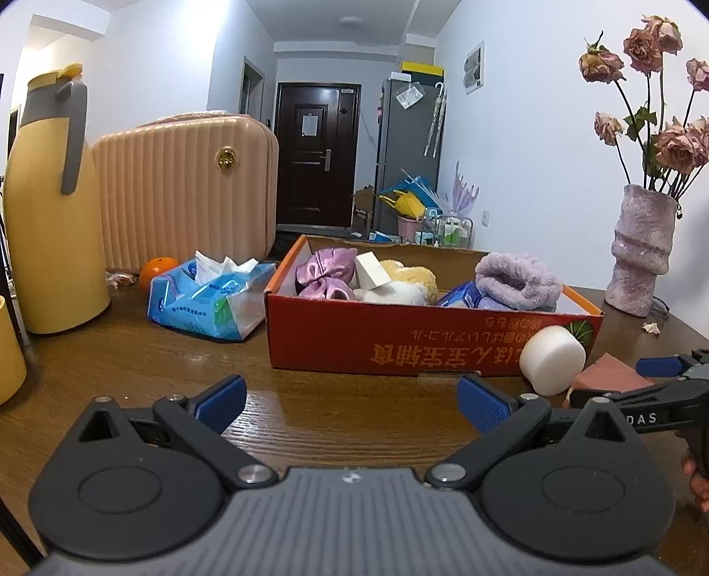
| d(the surface at (429,406), the surface at (510,356)) | 9.4 cm |
| the surface at (442,277) z-depth | 48.3 cm |
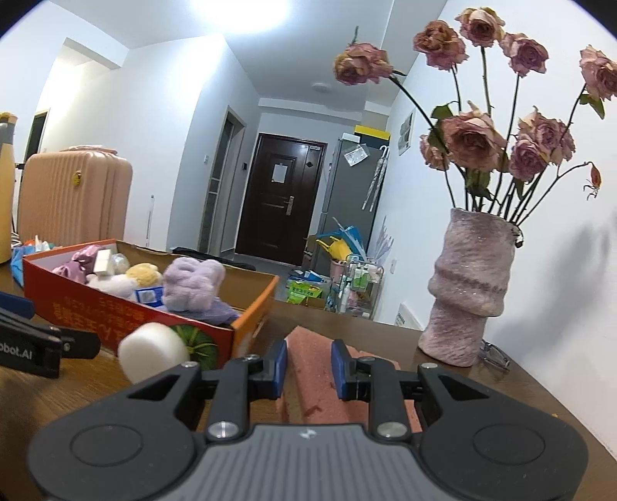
| d(the surface at (105,316), the surface at (159,145)) | 288.6 cm |
| the surface at (181,300) z-depth | 25.8 cm |
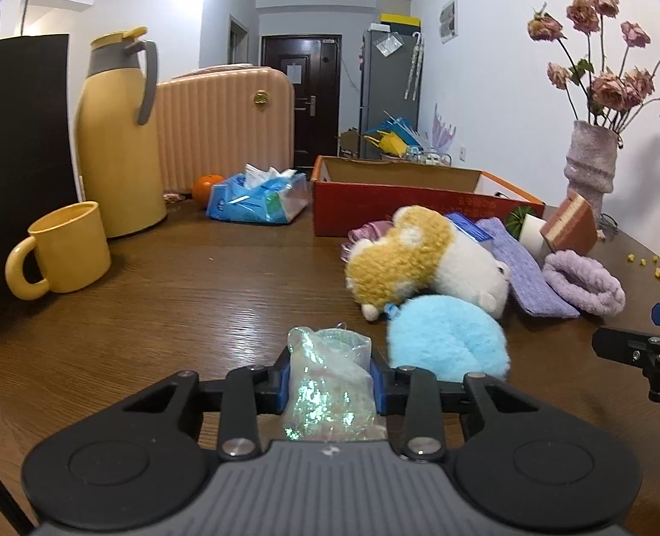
| d(the surface at (264,308), the surface at (378,26)) | 320.6 cm |
| the surface at (170,515) z-depth | 3.5 cm |
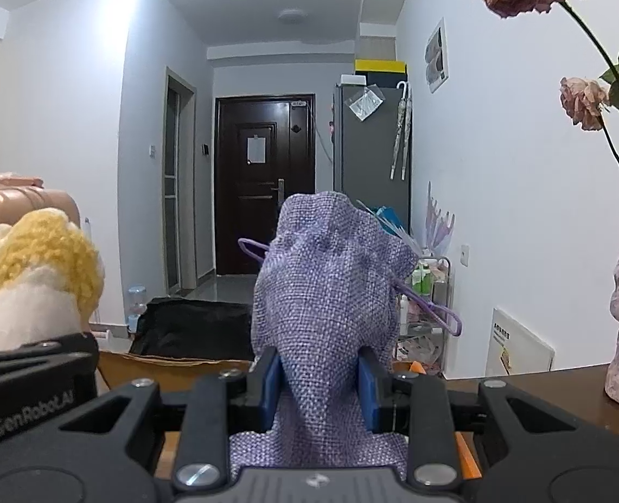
| d(the surface at (515,174), the surface at (529,367)) | 60.1 cm |
| the surface at (211,291) z-depth | 412.4 cm |
